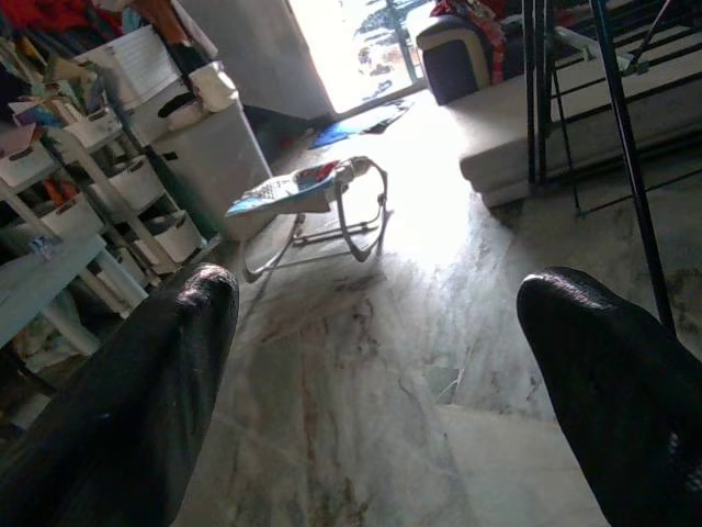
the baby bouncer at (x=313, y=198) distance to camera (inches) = 53.1
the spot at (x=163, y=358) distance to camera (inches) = 2.5
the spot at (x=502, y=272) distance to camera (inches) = 46.7
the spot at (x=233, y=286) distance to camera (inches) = 3.9
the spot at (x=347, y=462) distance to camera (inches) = 35.8
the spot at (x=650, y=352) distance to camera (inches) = 2.5
